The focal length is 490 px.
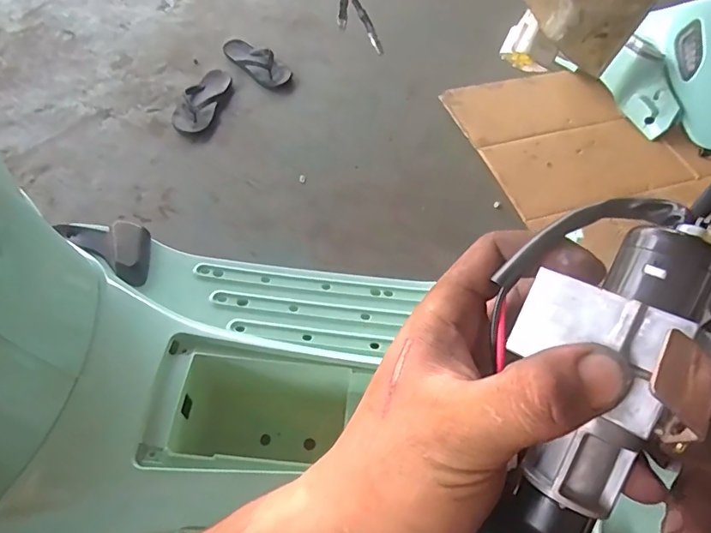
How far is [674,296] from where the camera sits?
0.524ft

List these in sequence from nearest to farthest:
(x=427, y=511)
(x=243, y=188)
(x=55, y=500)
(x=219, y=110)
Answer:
(x=427, y=511) → (x=55, y=500) → (x=243, y=188) → (x=219, y=110)

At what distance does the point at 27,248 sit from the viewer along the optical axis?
0.367m

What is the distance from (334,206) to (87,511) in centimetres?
82.2

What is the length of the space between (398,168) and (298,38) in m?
0.669

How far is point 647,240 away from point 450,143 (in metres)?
1.133

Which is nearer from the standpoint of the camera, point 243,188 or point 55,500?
point 55,500

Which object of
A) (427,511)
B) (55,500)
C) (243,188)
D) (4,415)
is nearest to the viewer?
(427,511)

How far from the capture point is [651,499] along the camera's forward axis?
0.159 metres

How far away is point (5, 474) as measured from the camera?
380 mm

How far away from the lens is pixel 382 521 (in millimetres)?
161

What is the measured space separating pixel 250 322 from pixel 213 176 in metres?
0.686

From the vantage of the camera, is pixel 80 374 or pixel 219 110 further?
pixel 219 110

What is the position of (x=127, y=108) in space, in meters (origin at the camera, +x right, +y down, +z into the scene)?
(-0.610, -0.423, 1.319)

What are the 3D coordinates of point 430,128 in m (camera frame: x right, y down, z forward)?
(0.196, -0.359, 1.287)

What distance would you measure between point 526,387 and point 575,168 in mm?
1184

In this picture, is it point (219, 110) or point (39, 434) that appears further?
point (219, 110)

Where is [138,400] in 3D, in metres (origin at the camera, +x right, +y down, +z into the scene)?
(-0.200, 0.124, 0.455)

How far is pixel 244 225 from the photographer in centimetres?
110.0

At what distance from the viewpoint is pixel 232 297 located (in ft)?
1.978

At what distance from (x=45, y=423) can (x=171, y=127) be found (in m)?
1.015

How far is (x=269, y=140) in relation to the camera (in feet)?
4.082

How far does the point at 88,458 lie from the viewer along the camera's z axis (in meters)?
0.422
